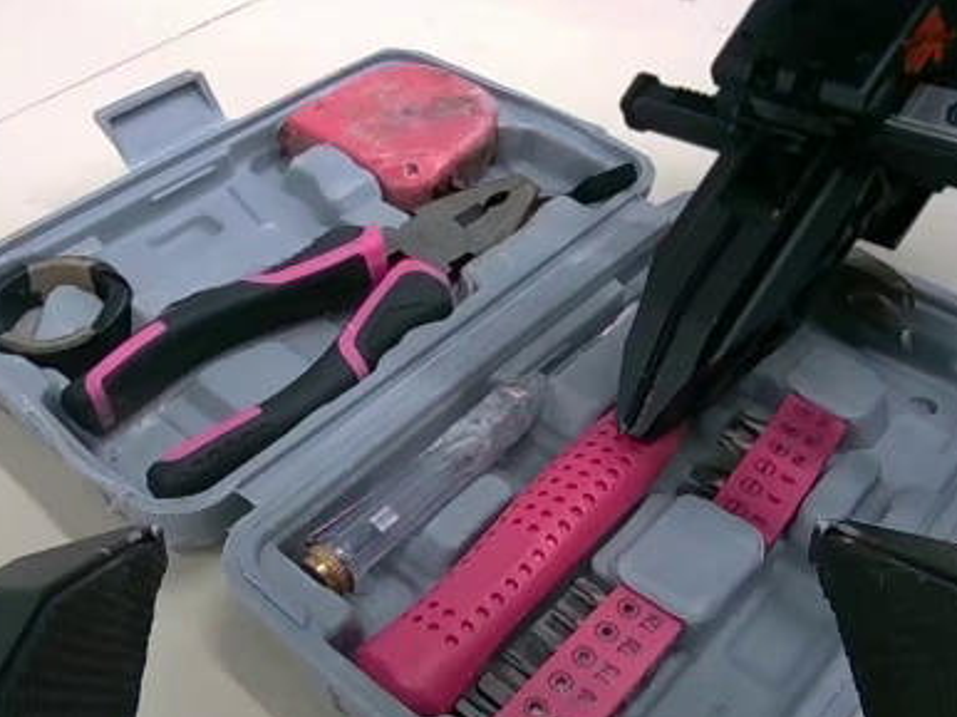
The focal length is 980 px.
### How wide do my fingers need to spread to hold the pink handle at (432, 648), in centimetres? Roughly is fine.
2 centimetres

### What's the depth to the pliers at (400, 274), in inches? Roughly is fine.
11 inches

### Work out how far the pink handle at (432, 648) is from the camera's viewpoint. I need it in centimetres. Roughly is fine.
19 centimetres

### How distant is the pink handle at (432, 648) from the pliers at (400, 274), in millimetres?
118 millimetres

